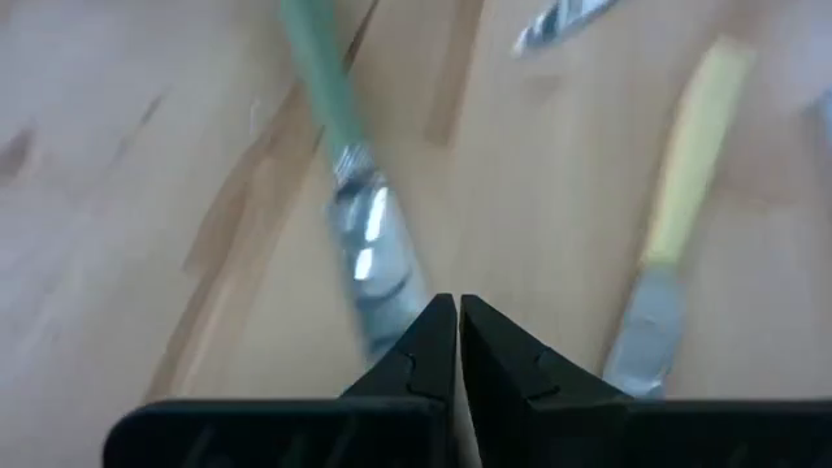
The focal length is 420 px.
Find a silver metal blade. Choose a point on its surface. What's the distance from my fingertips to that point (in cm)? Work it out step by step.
Where the fingertips would meet: at (458, 311), depth ≈ 11.0 cm
Silver metal blade: at (640, 362), depth ≈ 11.9 cm
Forward = object depth - fingertip depth = 11.9 - 11.0 = 0.9 cm
Right of the fingertips ≈ 5.3 cm
Down from the fingertips ≈ 1.6 cm
Total distance = sqrt(forward^2 + right^2 + down^2) = sqrt(0.9^2 + 5.3^2 + 1.6^2) = 5.6 cm
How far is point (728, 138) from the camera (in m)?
0.170
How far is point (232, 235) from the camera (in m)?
0.122
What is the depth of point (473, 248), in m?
0.130
